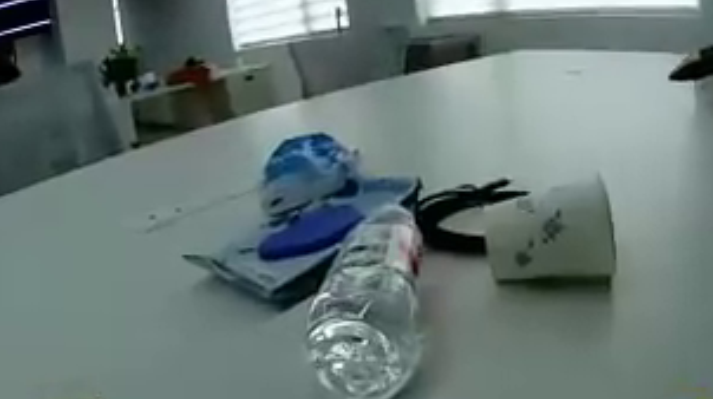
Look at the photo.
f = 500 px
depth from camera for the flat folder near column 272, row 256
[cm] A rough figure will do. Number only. 40
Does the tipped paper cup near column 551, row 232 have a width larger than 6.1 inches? No
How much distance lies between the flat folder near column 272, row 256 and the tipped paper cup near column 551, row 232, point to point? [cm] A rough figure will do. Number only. 22
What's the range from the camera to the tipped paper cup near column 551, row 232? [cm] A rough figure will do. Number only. 31
